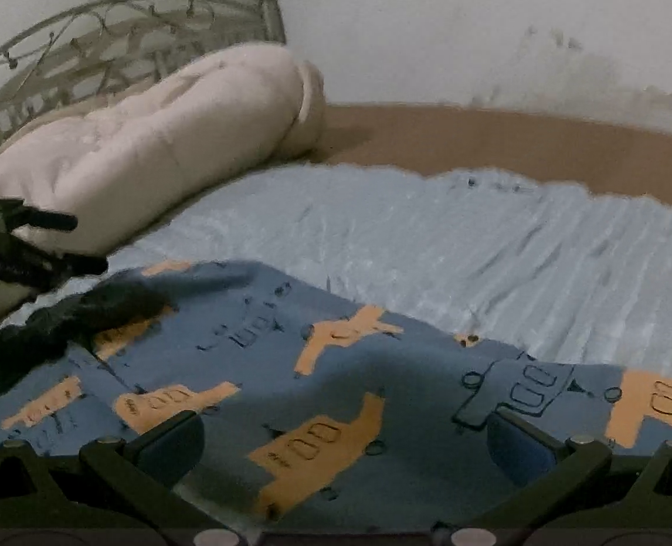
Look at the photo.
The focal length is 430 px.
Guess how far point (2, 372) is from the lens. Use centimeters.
29.3
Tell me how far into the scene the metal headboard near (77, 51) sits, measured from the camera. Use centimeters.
119.2
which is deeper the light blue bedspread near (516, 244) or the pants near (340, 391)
light blue bedspread
